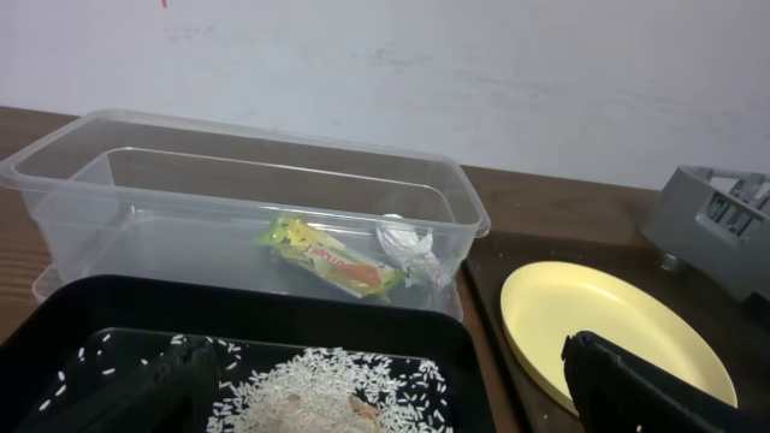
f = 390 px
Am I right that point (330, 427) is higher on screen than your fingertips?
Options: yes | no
no
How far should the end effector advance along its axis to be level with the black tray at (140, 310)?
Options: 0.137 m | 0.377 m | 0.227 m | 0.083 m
0.137 m
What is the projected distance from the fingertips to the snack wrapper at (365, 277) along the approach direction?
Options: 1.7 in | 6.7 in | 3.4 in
6.7 in
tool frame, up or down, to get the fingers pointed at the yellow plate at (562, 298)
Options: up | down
down
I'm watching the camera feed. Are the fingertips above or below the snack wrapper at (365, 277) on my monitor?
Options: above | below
below
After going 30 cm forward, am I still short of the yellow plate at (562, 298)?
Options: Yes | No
No
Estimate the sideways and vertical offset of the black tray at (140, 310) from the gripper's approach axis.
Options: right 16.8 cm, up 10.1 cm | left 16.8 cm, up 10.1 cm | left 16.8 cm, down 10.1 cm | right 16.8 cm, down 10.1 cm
left 16.8 cm, down 10.1 cm
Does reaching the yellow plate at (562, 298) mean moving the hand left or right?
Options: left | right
right
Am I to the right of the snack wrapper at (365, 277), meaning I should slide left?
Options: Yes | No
Yes
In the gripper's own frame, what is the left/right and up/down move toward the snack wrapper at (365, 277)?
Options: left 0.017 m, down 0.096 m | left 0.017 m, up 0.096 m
left 0.017 m, down 0.096 m
